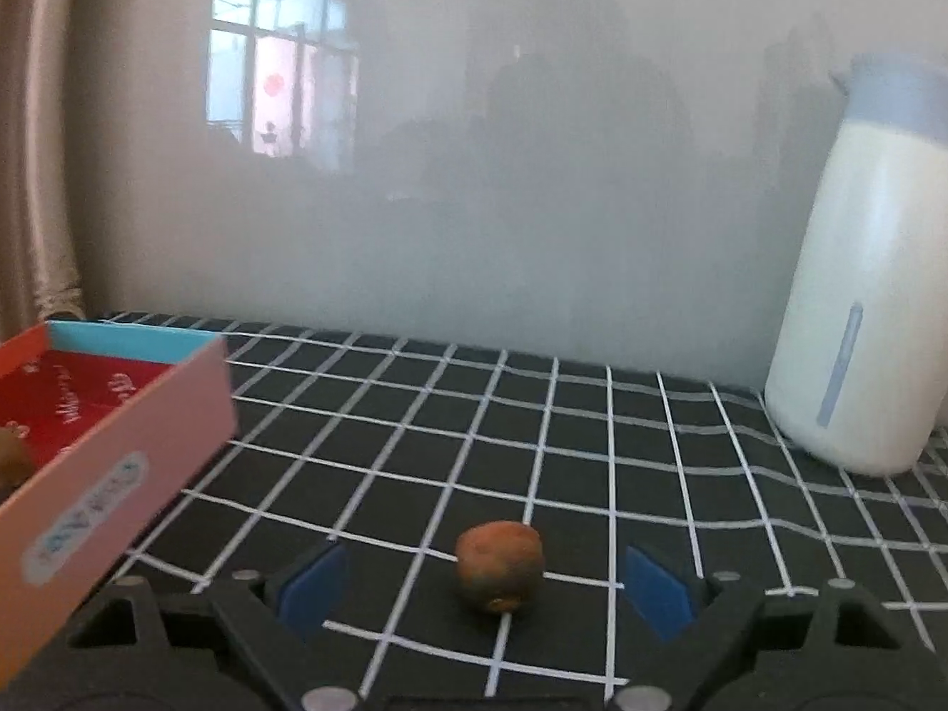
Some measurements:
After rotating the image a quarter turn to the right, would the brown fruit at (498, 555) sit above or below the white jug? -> above
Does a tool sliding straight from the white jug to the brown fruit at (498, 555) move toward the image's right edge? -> no
